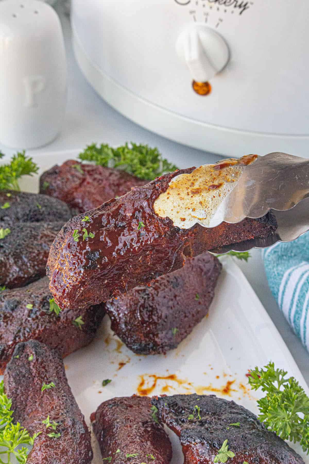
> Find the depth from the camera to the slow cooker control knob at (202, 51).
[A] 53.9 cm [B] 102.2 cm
[A]
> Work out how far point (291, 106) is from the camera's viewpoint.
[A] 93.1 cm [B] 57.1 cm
[B]
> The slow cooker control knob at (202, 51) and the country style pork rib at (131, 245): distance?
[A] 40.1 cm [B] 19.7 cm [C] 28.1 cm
[B]
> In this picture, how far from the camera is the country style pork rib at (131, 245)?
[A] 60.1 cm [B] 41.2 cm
[B]
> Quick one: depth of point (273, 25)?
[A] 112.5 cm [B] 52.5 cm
[B]
